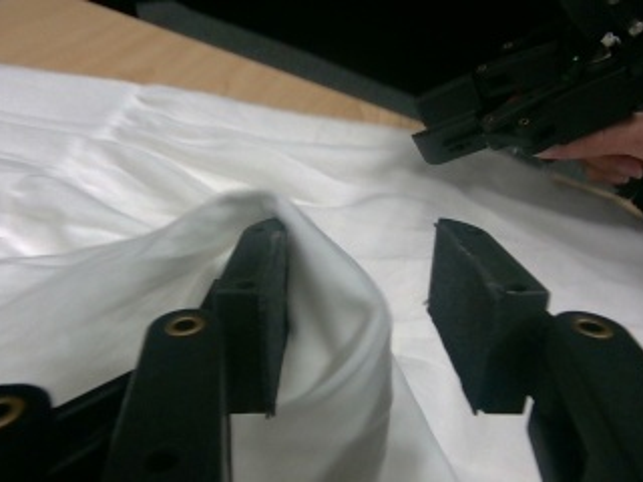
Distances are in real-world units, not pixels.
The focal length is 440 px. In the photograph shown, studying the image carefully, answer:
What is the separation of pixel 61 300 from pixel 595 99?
0.289m

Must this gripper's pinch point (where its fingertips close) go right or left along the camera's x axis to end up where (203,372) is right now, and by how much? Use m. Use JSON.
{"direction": "left", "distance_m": 0.027}

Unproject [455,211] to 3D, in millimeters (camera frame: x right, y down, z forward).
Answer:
(92, -20, 299)

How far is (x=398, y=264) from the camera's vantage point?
26.6 centimetres

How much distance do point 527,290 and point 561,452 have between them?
2.6cm

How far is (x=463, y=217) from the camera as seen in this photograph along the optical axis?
297 mm

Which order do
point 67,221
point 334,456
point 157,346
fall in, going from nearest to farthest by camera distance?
1. point 157,346
2. point 334,456
3. point 67,221

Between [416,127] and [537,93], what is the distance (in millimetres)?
133

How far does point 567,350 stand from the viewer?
0.066 metres

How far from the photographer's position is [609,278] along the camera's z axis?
26.7cm

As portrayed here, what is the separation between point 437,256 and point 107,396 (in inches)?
3.00

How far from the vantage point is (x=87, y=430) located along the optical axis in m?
0.065

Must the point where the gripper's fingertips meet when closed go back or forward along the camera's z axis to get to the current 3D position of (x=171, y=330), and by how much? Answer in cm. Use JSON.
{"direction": "back", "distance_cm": 4.2}

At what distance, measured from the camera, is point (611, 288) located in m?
0.263

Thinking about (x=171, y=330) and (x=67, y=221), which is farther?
(x=67, y=221)

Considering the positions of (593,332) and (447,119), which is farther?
(447,119)

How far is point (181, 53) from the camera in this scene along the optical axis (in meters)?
0.382

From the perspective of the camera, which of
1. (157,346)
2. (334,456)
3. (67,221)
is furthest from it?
(67,221)

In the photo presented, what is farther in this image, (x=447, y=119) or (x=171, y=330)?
(x=447, y=119)

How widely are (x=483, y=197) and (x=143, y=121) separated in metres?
0.252

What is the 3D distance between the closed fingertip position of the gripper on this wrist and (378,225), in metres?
0.175

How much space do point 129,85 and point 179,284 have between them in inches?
7.85

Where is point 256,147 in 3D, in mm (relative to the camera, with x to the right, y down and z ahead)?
(-46, -67, 309)

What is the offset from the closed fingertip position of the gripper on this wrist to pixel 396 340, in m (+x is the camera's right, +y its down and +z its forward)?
(0.030, 0.047, 0.121)

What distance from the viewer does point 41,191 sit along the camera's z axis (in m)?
0.267

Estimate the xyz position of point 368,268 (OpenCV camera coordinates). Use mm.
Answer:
(28, 16, 262)

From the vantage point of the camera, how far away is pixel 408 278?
0.854 ft
